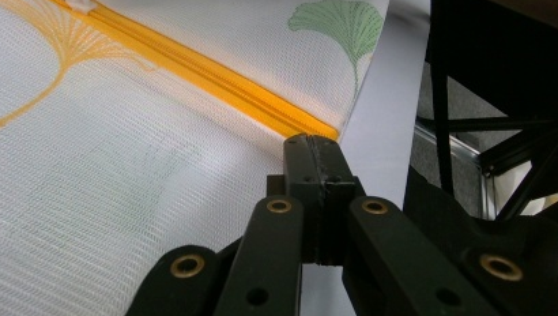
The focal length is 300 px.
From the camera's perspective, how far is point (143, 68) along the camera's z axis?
0.110 meters

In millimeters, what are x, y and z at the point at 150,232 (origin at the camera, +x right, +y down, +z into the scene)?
(-38, 22, 87)

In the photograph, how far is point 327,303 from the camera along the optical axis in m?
0.097

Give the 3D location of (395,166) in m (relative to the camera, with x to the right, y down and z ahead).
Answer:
(0.053, 0.004, 0.134)

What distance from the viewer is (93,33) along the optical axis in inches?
4.29

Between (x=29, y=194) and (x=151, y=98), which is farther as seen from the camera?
(x=151, y=98)

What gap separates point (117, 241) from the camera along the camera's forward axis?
82mm

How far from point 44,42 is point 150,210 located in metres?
0.070

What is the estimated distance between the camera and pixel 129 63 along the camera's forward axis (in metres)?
0.109

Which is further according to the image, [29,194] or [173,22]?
[173,22]

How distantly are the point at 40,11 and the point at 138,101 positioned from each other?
0.048m

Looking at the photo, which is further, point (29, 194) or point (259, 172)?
point (259, 172)

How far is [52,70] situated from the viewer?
0.097 m

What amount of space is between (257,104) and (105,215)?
66 millimetres

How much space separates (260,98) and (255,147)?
2.2cm

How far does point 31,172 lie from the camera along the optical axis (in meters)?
0.082

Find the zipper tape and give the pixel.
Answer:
(310,130)

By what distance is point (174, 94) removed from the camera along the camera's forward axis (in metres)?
0.110
